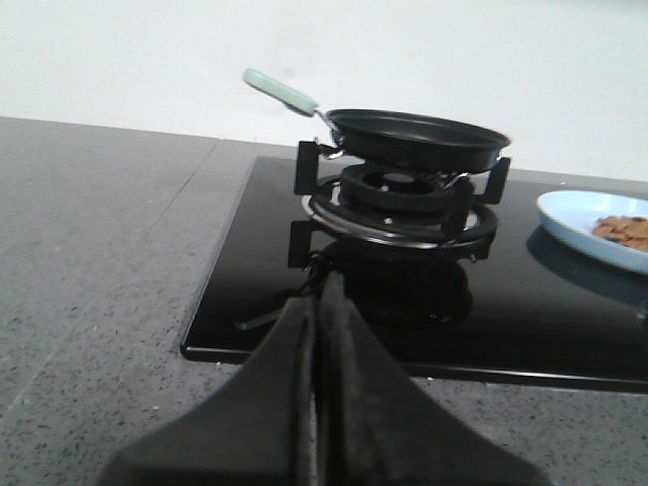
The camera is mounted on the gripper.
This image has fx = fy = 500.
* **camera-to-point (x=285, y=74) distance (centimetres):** 69.0
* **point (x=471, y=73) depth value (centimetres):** 69.9
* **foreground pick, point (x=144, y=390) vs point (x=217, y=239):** point (x=144, y=390)
